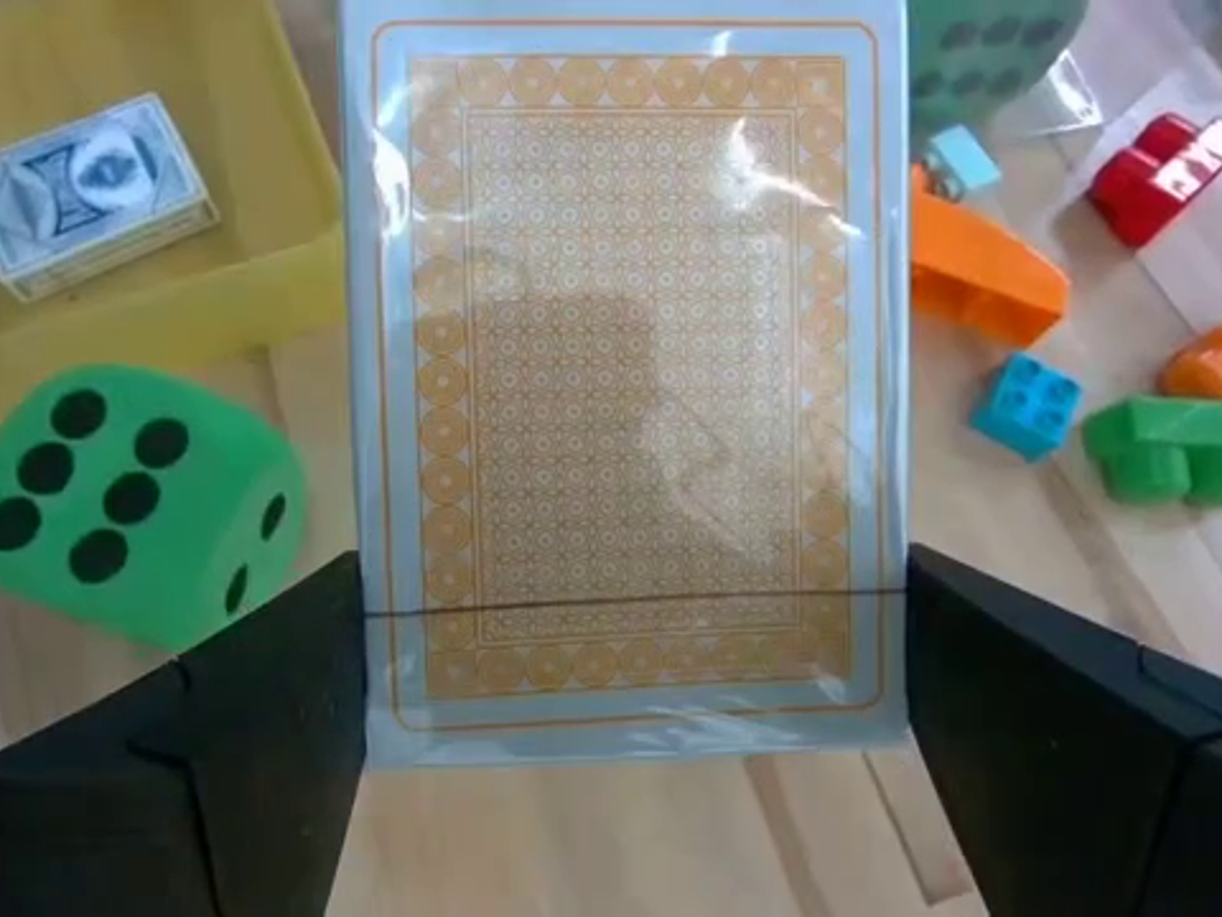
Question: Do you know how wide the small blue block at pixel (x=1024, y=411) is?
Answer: About 34 millimeters.

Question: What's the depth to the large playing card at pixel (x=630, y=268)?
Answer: About 94 millimeters.

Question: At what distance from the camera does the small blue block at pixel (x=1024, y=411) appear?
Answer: About 340 millimeters.

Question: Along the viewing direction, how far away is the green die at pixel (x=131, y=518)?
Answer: About 247 millimeters.

